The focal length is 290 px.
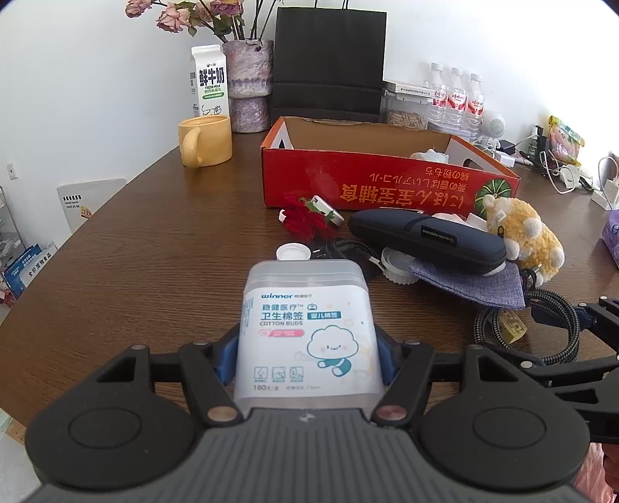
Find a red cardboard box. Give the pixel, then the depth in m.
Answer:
(387,185), 0.308 m

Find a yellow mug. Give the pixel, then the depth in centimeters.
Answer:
(204, 141), 42.9 centimeters

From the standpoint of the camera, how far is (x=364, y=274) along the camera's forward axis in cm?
23.7

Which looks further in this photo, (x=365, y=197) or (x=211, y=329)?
(x=365, y=197)

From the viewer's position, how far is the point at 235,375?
0.11 meters

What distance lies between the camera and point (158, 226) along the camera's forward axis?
30.3cm

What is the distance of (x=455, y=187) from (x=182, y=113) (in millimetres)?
768

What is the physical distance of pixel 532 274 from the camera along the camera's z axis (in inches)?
7.94

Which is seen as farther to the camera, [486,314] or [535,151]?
[535,151]

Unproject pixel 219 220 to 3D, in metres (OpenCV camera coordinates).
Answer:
(-0.100, -0.043, 0.315)

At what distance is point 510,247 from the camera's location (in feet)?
0.68

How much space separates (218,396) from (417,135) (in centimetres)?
53.8

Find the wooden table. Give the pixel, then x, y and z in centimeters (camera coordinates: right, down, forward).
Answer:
(135, 263), at (-17.1, 0.5, 24.9)

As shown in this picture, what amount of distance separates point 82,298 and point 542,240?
0.43 meters

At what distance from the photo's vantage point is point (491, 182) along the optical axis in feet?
0.97

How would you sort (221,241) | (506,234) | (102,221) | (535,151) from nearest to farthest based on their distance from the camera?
(506,234) < (221,241) < (102,221) < (535,151)

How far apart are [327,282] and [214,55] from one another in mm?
633

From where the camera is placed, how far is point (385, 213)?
0.25m

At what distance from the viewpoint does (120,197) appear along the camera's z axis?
372mm

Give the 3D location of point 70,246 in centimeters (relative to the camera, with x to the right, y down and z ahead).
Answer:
(-29.7, -1.5, 27.0)
